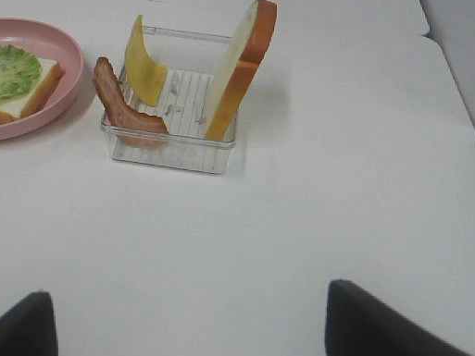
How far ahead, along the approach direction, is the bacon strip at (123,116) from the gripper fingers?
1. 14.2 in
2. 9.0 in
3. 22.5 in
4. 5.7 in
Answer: 1. 14.2 in
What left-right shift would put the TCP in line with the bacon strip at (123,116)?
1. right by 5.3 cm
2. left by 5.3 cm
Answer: 2. left by 5.3 cm
